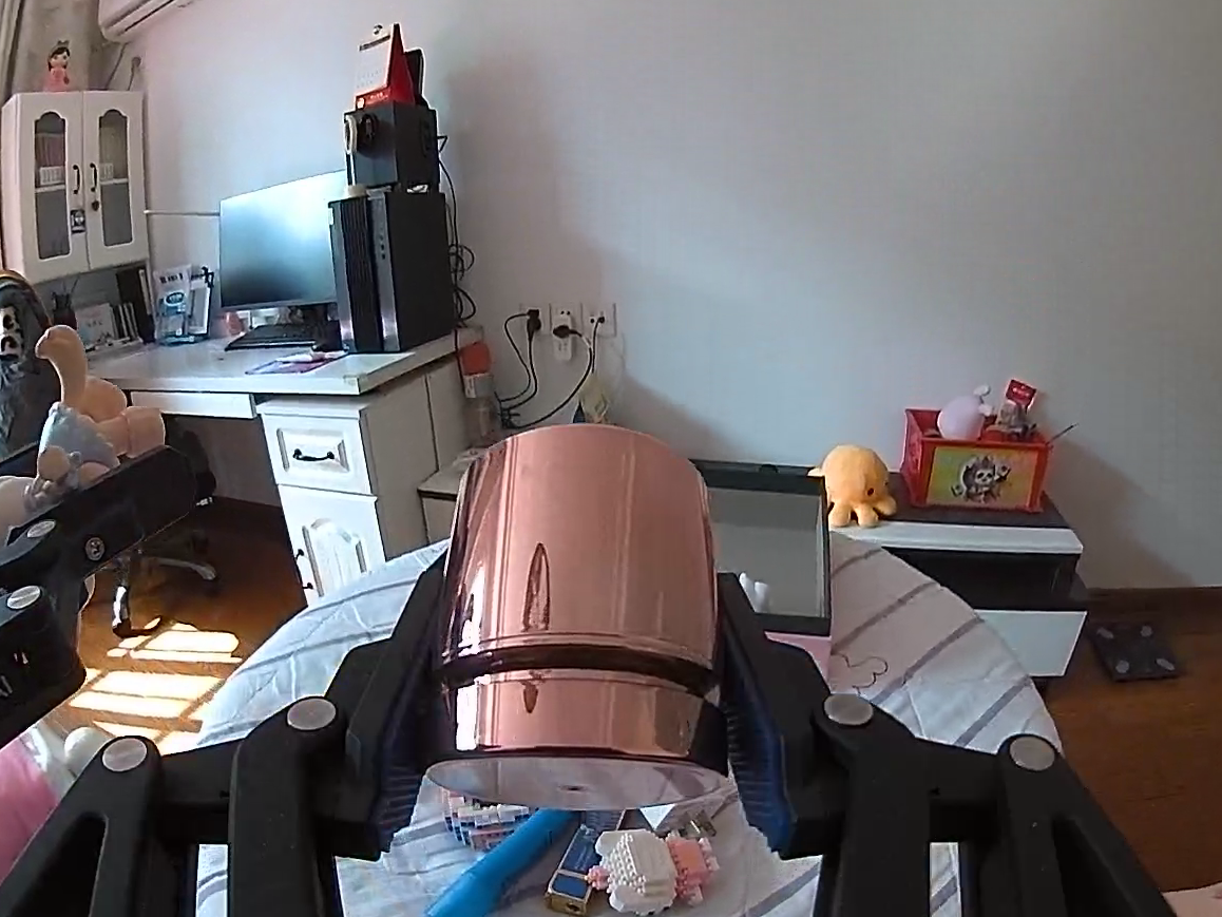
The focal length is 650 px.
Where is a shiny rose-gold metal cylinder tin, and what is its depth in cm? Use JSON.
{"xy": [576, 627], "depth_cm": 8.6}
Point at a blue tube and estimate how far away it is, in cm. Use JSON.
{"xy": [465, 903], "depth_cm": 23.1}
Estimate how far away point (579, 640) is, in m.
0.084
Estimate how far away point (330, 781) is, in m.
0.068
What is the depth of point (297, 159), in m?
1.768
